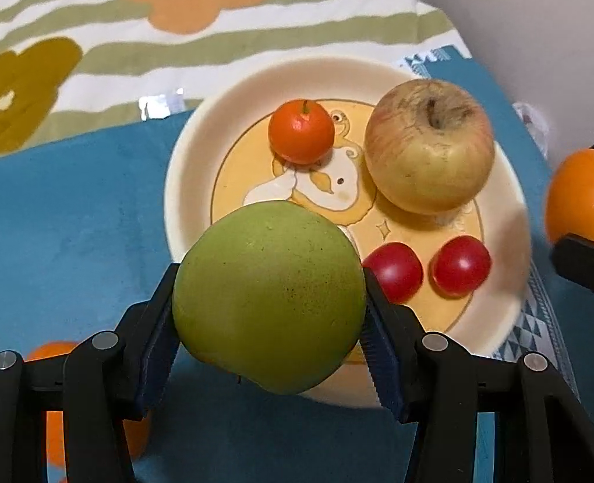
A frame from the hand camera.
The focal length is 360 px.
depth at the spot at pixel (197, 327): 0.08 metres
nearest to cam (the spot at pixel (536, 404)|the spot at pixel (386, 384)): the spot at pixel (536, 404)
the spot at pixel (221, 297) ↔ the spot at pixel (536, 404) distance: 0.07 metres
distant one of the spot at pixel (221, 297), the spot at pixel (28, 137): the spot at pixel (28, 137)
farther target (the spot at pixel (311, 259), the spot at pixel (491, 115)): the spot at pixel (491, 115)
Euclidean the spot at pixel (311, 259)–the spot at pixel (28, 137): 0.47 metres
